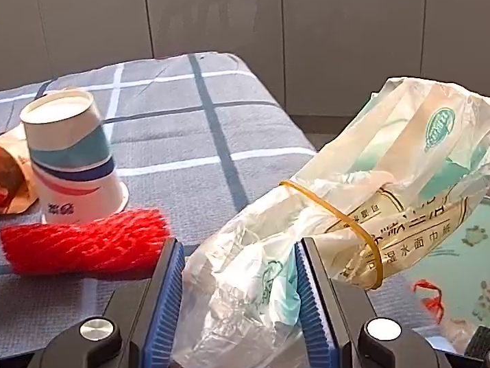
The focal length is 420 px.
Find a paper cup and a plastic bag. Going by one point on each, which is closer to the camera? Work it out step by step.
Paper cup: pixel (79, 186), depth ≈ 26.6 cm
Plastic bag: pixel (410, 167), depth ≈ 13.8 cm
Comparison: 13.8 < 26.6
Closer to the camera: plastic bag
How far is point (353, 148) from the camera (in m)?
0.152
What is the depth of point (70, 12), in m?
1.323
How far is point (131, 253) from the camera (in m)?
0.229
